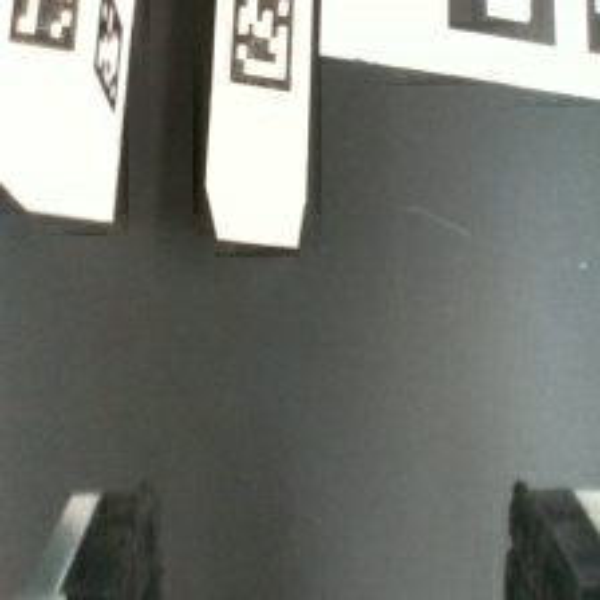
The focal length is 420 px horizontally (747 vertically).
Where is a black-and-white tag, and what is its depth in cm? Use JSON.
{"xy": [49, 30], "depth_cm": 13.1}
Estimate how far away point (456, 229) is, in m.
0.166
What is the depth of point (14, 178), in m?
0.134
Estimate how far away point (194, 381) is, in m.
0.151
